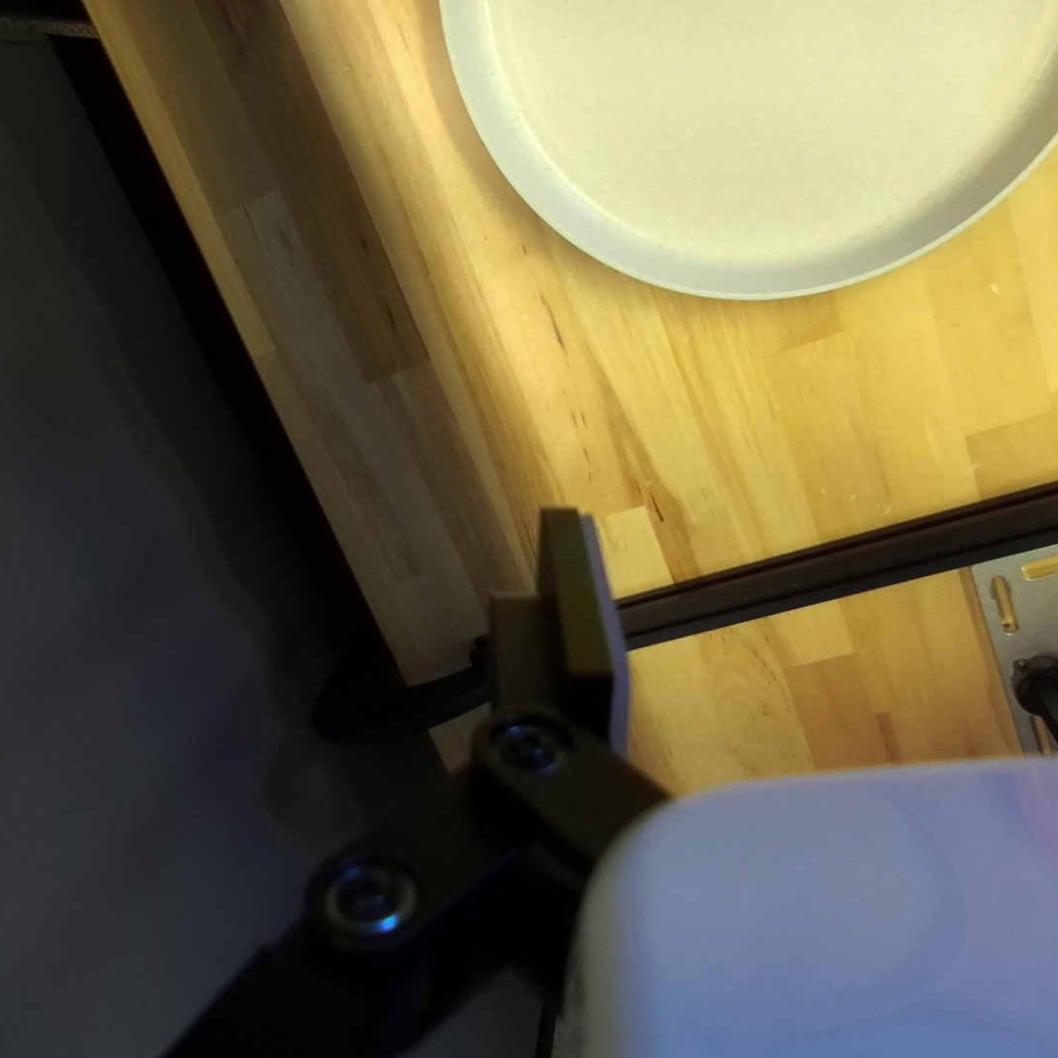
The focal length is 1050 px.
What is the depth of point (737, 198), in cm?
43.2
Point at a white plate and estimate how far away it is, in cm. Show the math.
Location: (793, 159)
Endpoints: (489, 150), (1049, 150)
Apparent span = 1049 − 489 = 560 px
True span ≈ 21.4 cm
Depth = focal length × true span ÷ apparent span = 1050 × 21.4 ÷ 560 = 40.1 cm
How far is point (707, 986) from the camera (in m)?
0.066
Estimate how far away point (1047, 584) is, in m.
0.468
